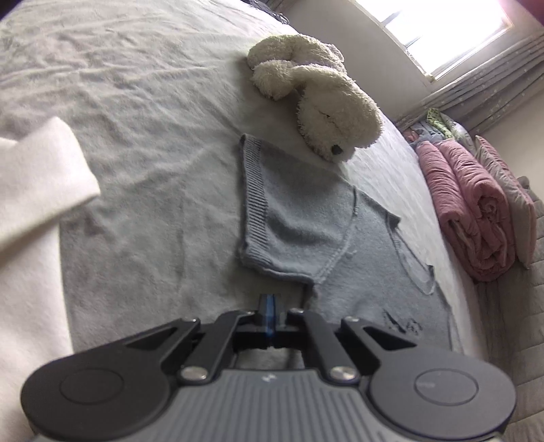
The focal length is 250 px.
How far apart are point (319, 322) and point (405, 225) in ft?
1.55

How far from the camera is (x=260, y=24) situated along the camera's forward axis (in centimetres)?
61.6

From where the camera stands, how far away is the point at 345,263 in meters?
0.26

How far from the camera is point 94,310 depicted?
0.11 metres

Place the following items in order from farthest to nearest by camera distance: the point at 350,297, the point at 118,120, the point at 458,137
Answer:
the point at 458,137 → the point at 350,297 → the point at 118,120

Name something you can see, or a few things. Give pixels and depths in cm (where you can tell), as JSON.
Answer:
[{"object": "rolled pink quilt", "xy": [476, 211], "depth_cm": 73.6}, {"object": "white plush dog", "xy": [316, 99], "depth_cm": 31.1}, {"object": "grey sheet", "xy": [136, 136], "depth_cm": 16.7}, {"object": "white folded cloth", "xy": [37, 184]}, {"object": "grey knitted sweater", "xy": [360, 258], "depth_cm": 28.5}]

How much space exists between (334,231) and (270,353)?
15.7cm

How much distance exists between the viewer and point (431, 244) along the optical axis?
574mm

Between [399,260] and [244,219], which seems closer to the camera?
[244,219]

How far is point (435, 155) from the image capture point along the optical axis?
1.00 meters

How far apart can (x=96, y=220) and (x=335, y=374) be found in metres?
0.14

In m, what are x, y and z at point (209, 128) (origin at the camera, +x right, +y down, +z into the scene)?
(-0.056, -0.107, 0.224)

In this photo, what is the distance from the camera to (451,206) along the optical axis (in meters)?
0.76

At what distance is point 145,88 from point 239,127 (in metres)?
0.11

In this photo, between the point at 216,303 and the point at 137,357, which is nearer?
the point at 137,357

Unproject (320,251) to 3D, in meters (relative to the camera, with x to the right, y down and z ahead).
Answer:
(0.050, 0.012, 0.239)

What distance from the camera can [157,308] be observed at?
0.425 ft

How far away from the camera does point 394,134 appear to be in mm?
1032
